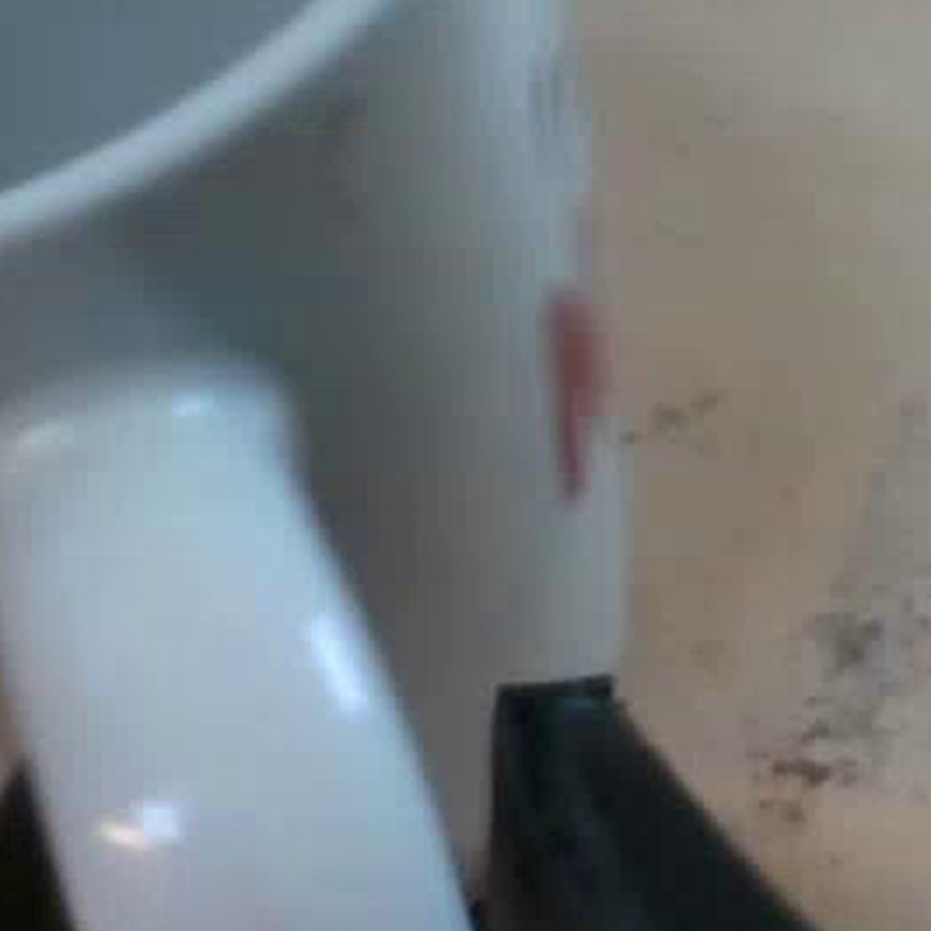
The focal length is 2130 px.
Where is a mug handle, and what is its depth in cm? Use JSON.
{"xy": [243, 831], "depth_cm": 9.1}
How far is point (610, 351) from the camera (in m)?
0.21
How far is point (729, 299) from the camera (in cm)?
20.9
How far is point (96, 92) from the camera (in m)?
0.18
